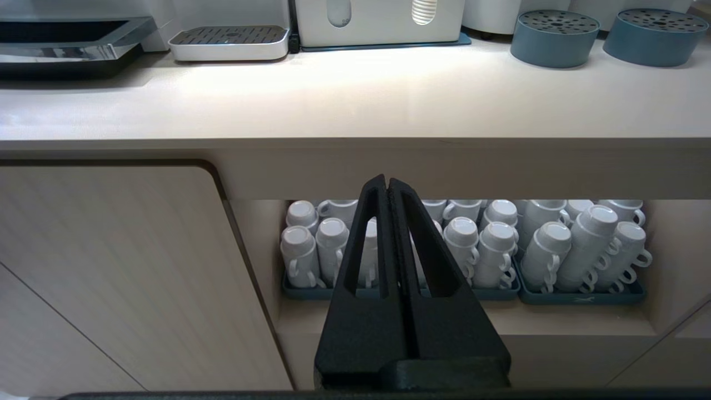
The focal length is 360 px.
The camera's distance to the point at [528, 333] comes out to thirty-one inches.
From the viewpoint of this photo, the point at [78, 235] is twenty-one inches away.
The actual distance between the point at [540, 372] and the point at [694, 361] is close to thirteen inches.
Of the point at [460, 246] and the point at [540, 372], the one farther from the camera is the point at [540, 372].
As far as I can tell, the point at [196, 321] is twenty-eight inches from the camera.
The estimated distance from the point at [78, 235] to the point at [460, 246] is twenty-seven inches.
